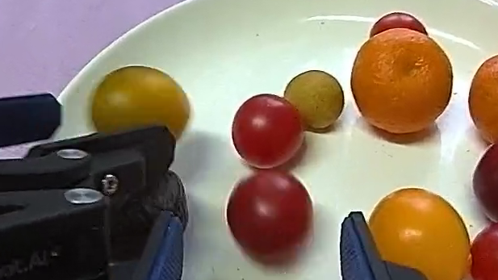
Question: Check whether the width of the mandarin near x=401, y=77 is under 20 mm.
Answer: No

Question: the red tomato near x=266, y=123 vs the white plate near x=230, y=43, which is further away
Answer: white plate

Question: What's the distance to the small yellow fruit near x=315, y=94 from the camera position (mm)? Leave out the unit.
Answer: 216

